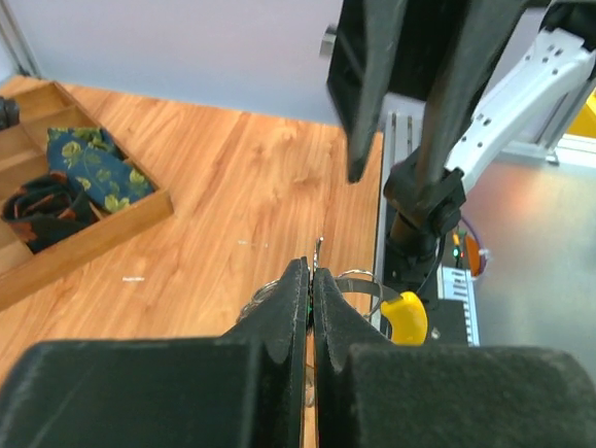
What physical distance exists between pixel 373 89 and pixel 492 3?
0.050 meters

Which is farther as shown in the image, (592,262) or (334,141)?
(334,141)

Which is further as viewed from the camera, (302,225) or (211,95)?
(211,95)

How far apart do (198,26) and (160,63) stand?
0.118 m

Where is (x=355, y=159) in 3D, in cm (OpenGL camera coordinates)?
(1.9, 2.2, -13.5)

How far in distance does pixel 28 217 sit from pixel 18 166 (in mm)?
159

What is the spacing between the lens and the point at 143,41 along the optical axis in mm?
740

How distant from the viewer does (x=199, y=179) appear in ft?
2.042

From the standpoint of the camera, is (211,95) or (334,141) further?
(211,95)

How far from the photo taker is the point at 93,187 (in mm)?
540

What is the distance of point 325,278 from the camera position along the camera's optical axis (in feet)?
0.404

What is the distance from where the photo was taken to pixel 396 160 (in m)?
0.673

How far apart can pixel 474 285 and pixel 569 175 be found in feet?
1.090

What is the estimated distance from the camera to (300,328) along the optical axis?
0.088 meters

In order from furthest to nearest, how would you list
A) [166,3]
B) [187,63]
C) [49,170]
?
[187,63], [166,3], [49,170]

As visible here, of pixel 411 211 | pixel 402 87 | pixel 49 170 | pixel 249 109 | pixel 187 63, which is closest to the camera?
pixel 402 87

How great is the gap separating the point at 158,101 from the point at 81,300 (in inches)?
16.30

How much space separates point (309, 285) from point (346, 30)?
111mm

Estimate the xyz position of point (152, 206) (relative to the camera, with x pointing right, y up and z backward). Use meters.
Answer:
(-0.192, 0.023, -0.540)

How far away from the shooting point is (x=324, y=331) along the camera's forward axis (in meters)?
0.084

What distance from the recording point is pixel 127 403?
0.032 meters

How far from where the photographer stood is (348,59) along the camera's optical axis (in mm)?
161

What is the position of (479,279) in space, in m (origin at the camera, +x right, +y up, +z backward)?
(0.243, -0.075, -0.530)
